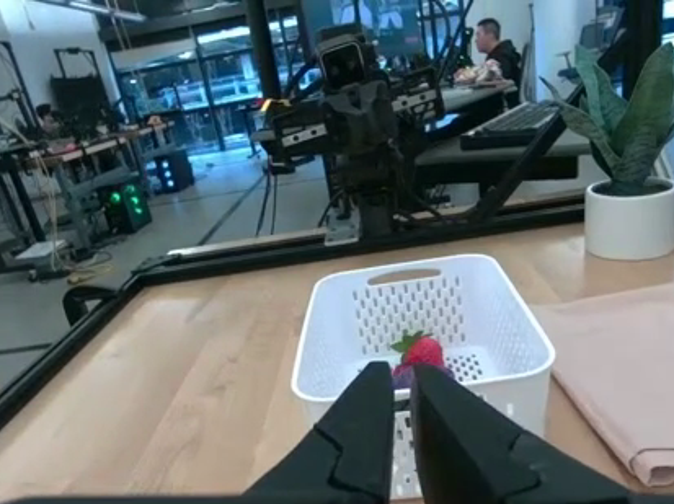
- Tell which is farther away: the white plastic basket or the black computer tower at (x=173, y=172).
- the black computer tower
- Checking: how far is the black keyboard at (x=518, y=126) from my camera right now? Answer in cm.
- 94.6cm
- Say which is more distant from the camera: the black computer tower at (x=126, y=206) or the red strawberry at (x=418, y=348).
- the black computer tower
